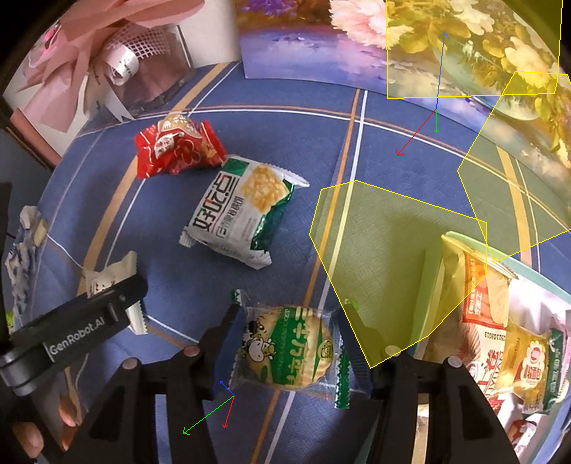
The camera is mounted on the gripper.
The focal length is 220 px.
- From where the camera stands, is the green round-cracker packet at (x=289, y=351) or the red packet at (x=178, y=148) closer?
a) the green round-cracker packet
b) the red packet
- a) the green round-cracker packet
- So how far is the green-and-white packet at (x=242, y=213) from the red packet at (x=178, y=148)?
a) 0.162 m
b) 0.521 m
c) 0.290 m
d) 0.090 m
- d) 0.090 m
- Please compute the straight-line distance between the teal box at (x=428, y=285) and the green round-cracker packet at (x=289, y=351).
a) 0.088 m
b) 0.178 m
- a) 0.088 m
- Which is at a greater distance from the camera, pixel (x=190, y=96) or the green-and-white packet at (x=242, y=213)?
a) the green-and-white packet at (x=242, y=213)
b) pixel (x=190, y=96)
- b) pixel (x=190, y=96)
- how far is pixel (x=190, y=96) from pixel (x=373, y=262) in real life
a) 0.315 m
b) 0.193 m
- a) 0.315 m
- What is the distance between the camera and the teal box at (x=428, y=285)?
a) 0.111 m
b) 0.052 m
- a) 0.111 m
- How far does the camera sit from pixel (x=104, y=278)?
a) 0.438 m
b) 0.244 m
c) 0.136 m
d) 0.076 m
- c) 0.136 m
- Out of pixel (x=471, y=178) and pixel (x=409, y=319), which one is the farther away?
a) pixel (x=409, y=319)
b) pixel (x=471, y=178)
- b) pixel (x=471, y=178)
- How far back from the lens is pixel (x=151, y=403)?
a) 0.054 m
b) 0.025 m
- a) 0.054 m
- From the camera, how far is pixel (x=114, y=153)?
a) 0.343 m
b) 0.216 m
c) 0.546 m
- b) 0.216 m
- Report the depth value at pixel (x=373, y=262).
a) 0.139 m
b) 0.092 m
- a) 0.139 m
